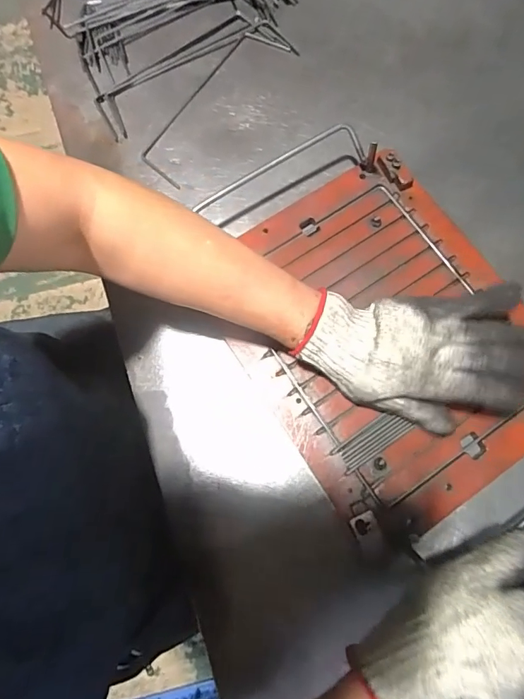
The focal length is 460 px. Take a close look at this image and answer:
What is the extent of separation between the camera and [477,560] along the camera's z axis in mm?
286

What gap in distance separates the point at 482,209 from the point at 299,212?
0.189m

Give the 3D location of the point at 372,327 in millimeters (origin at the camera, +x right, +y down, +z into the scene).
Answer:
(90, -18, 366)

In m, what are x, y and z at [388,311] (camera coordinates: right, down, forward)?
(0.100, -0.030, 0.352)

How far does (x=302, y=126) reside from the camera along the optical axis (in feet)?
1.573

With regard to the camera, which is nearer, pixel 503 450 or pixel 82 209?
pixel 82 209

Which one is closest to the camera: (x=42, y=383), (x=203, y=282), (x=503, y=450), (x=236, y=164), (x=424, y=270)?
(x=42, y=383)

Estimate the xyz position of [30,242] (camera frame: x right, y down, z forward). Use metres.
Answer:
(-0.133, -0.062, 0.268)

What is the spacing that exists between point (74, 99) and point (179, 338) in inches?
11.52

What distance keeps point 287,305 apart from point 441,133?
0.287 metres

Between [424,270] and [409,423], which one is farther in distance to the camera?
[424,270]

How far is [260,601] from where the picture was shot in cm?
36.5

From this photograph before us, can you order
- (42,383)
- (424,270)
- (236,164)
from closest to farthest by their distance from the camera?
1. (42,383)
2. (424,270)
3. (236,164)

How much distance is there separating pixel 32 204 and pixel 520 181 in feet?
1.476

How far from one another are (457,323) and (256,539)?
23.7 centimetres

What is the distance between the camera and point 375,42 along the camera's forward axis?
19.59 inches

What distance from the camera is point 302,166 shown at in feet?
1.516

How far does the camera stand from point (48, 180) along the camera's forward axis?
0.879ft

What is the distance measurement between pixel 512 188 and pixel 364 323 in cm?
24.3

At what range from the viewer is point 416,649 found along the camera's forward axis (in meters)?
0.263

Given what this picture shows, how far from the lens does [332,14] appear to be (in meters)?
0.514

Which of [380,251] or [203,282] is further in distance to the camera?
[380,251]

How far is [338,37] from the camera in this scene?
1.658 ft
